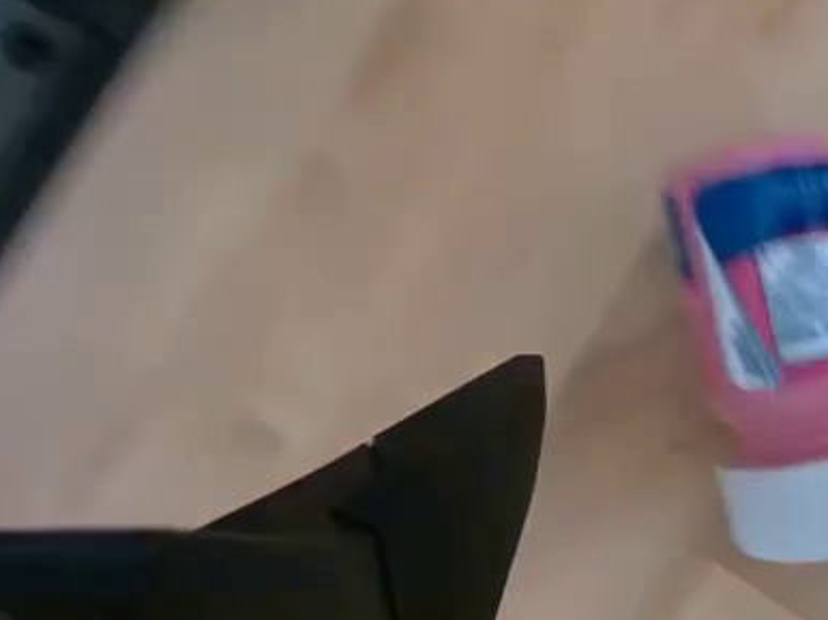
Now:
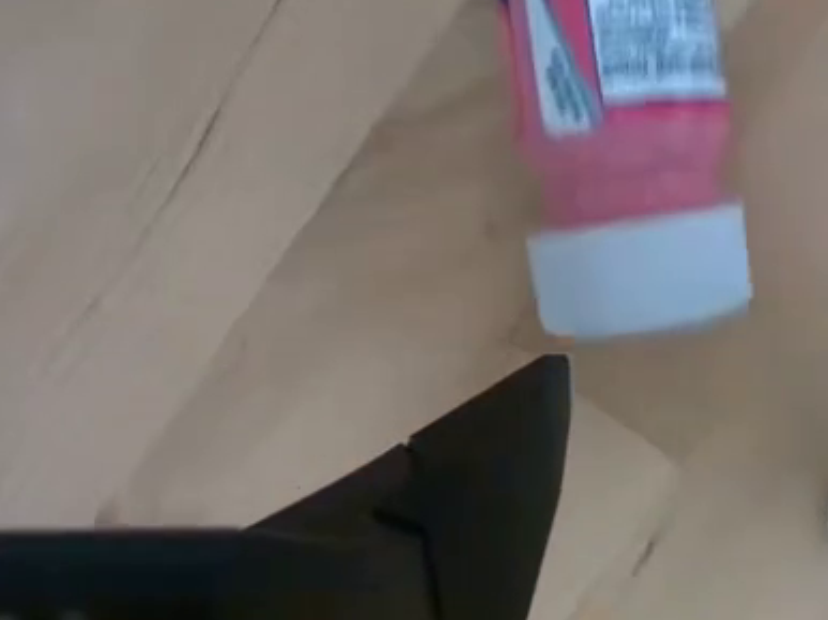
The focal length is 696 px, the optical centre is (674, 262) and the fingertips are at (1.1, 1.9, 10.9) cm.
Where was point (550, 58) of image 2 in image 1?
[734, 329]
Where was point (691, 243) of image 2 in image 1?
out of view
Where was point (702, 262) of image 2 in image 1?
out of view
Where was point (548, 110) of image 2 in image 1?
[735, 370]
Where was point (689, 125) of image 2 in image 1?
out of view
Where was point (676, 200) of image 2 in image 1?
out of view
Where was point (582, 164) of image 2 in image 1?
[767, 413]
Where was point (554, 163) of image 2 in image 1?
[744, 413]
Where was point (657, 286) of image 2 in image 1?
out of view
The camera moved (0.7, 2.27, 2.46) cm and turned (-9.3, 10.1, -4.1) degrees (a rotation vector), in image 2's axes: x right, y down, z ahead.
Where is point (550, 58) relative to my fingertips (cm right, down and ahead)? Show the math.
Match in image 1: (734, 329)
Lens distortion: small
With the camera's turn undone = (734, 329) rotated by (9.3, -10.1, 4.1) degrees = (610, 215)
Disparity in y = 215 − 58 = 157 px
Pixels from centre = 215 − 262 = -47 px
Depth = (focal length × move down − pixels from centre × move ahead) / disparity = (696 × 2.27 − (-47) × 2.46) / 157 = (1579.92 − (-115.62)) / 157 = 1695.54 / 157 = 10.8 cm
Right of the camera = (x − centre x) × depth / focal length = (550 − 674) × 10.8 / 696 = -1.9 cm
Down from the camera = (y − centre y) × depth / focal length = (58 − 262) × 10.8 / 696 = -3.2 cm
From the fingertips = (right, down, depth) − fingertips = (-1.9, -3.2, 10.8) − (1.1, 1.9, 10.9) = (-3.0, -5.1, -0.1) cm
Is that point where the fingertips would close? no
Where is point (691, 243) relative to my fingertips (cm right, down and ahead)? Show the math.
Match in image 1: out of view, so can't triangulate
Depth by eye ≈ 11.4 cm
Right of the camera = (x − centre x) × depth / focal length = (691 − 674) × 11.4 / 696 = 0.3 cm
Down from the camera = (y − centre y) × depth / focal length = (243 − 262) × 11.4 / 696 = -0.3 cm
From the fingertips = (right, down, depth) − fingertips = (0.3, -0.3, 11.4) − (1.1, 1.9, 10.9) = (-0.8, -2.2, 0.5) cm
Is that point where the fingertips would close? no
